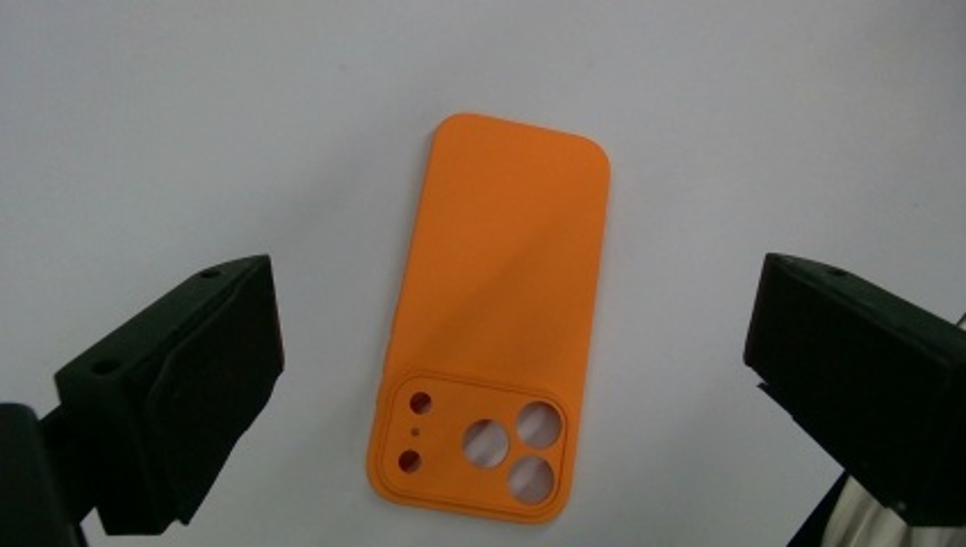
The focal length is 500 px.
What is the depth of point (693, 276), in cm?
21.1
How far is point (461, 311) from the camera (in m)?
0.186
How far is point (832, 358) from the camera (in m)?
0.063
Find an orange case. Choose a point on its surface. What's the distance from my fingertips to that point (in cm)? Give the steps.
Where the fingertips would meet: pixel (527, 301), depth: about 11.2 cm
Orange case: pixel (488, 349), depth: about 18.4 cm
Forward = object depth - fingertip depth = 18.4 - 11.2 = 7.2 cm
Right of the fingertips: about -0.8 cm
Down from the fingertips: about 2.2 cm
Straight-line distance = sqrt(forward^2 + right^2 + down^2) = sqrt(7.2^2 + (-0.8)^2 + 2.2^2) = 7.6 cm
